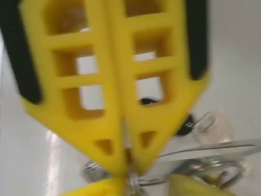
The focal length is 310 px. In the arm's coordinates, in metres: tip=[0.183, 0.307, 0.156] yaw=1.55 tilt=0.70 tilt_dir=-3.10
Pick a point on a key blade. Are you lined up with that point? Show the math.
Key blade: at (230, 147)
Going straight down, the gripper lands at: (155, 168)
Offset right in the picture: about 0.057 m
Offset up in the picture: about 0.016 m
Picture right, in the arm's axes = (cos(yaw), sin(yaw)) = (cos(1.55), sin(1.55)) = (0.021, 1.000)
Picture up, in the arm's axes = (-sin(yaw), cos(yaw)) = (-1.000, 0.021)
Move = offset right * picture right + offset up * picture up = 0.057 * (0.021, 1.000) + 0.016 * (-1.000, 0.021) = (-0.015, 0.057) m
New position = tip + move = (0.183, 0.307) + (-0.015, 0.057) = (0.168, 0.364) m
Length of the move = sqrt((-0.015)^2 + 0.057^2) = 0.059 m
Lined up (within 0.02 m)? 0.059 >= 0.02, so no
